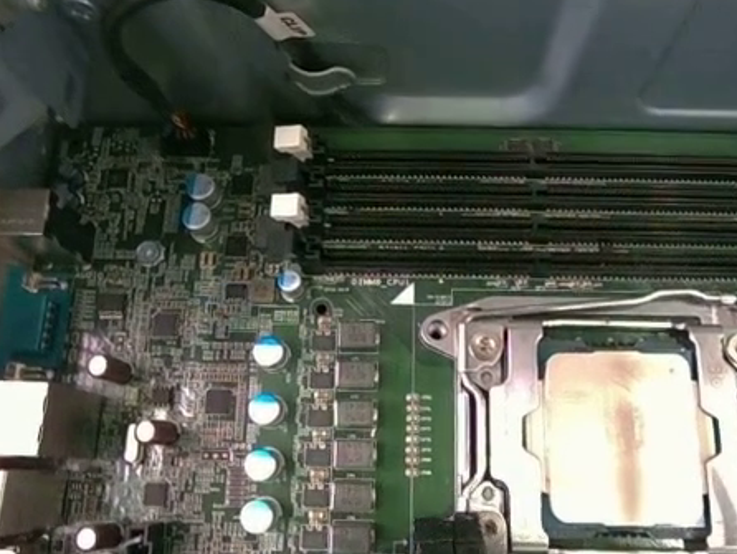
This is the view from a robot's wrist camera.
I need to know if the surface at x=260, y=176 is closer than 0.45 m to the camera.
yes

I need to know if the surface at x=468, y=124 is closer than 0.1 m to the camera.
no

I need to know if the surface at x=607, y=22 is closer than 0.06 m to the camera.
no

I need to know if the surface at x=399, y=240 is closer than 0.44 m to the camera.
yes

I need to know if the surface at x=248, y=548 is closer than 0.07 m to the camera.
no

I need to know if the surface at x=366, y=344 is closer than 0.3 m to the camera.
yes

